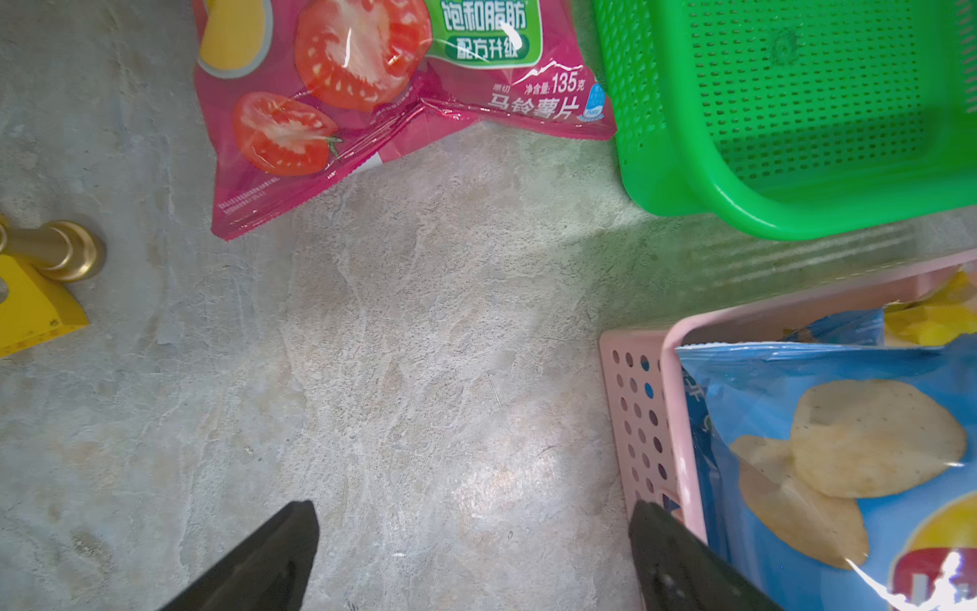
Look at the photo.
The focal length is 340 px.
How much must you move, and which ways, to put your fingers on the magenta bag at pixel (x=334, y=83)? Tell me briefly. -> 0.056 meters left, 0.105 meters up and 0.097 meters forward.
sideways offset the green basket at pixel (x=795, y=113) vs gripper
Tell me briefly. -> About 0.255 meters right.
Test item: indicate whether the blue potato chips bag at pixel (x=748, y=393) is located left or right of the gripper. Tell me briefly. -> From what I can see, right.
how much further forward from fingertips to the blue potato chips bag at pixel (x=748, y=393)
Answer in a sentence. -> It's 0.056 meters.
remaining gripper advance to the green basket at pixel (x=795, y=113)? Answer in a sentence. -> I'd say 0.250 meters.
